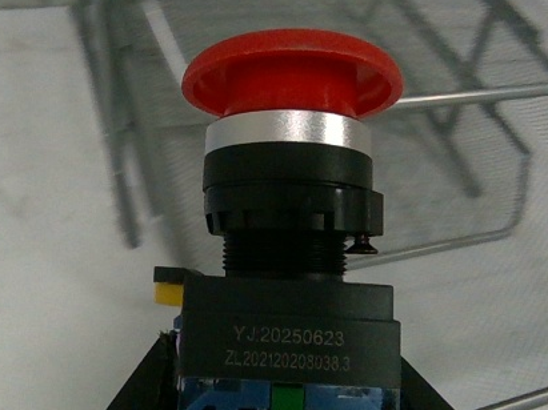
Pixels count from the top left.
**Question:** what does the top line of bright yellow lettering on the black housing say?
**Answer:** the lettering is actually pale grey, and its top line reads yj:20250623.

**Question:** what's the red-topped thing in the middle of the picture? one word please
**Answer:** button

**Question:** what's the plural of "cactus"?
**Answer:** cacti or cactuses

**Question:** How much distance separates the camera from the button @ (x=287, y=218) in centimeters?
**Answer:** 7.5 cm

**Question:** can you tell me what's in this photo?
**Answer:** a red mushroom-style push button with a silver collar and a black body stands upright in front of a pale surface with grey metal bars behind it.

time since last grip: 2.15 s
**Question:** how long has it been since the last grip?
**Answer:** it's been 2.15 seconds since the last grip.

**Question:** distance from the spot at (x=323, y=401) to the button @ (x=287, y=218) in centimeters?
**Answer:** 2.5 cm

